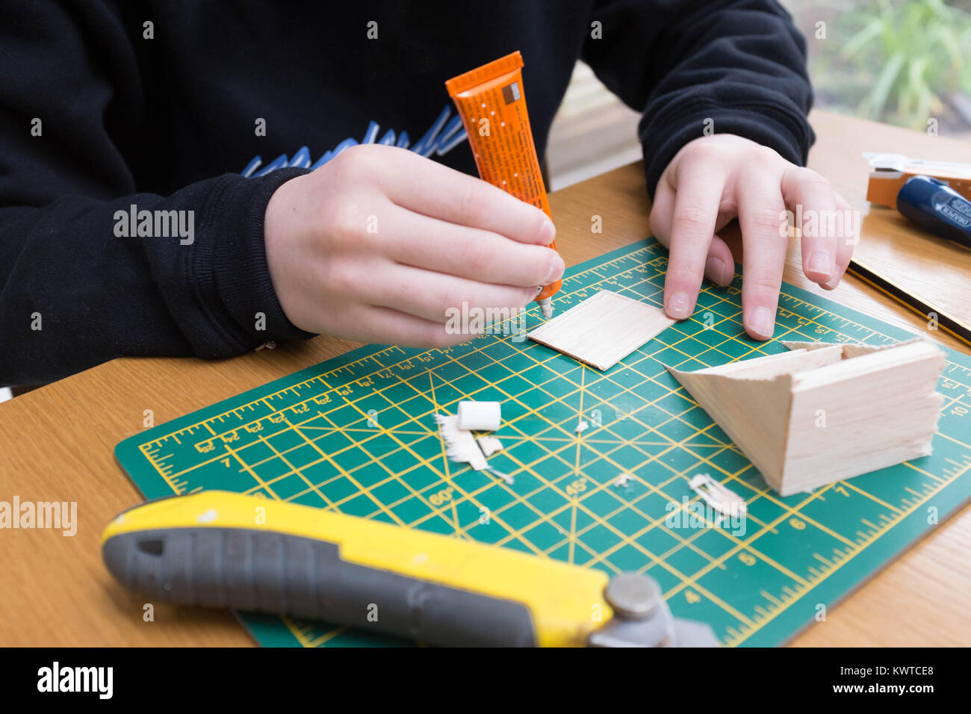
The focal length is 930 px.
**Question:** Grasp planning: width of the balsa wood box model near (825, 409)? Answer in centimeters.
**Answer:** 4 centimeters.

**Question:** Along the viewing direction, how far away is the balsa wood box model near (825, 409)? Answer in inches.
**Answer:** 11 inches.

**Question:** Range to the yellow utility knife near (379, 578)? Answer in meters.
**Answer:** 0.25 meters.

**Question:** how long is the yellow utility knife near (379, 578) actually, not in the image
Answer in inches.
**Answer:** 7 inches.

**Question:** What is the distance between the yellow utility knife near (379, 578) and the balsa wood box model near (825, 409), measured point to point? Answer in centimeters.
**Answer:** 15 centimeters.

